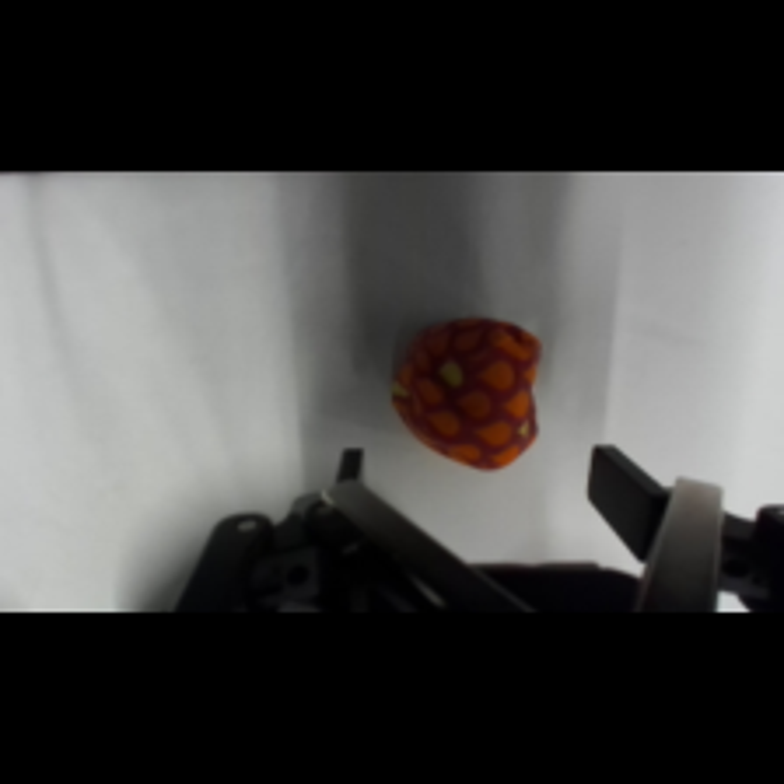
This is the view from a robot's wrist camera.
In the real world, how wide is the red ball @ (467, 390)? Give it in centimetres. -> around 5.6 centimetres
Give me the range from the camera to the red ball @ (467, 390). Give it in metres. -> around 0.161 metres
